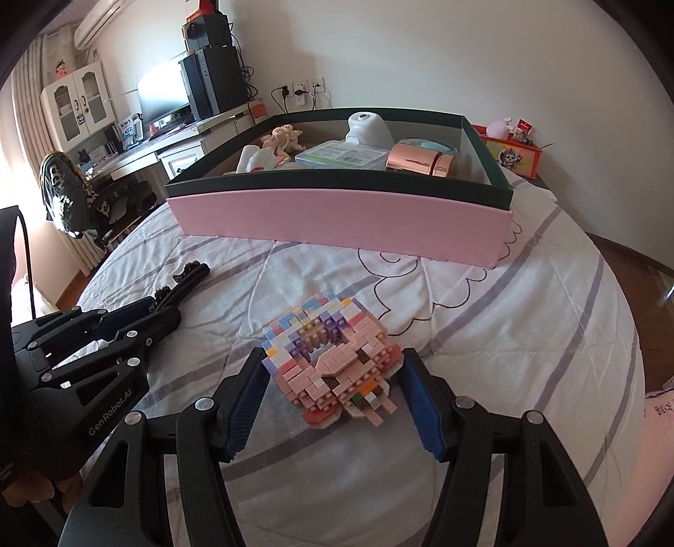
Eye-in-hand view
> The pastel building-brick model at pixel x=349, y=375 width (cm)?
4.8 cm
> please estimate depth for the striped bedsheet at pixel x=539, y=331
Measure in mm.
115 mm
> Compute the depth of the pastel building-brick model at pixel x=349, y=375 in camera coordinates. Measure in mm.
93 mm
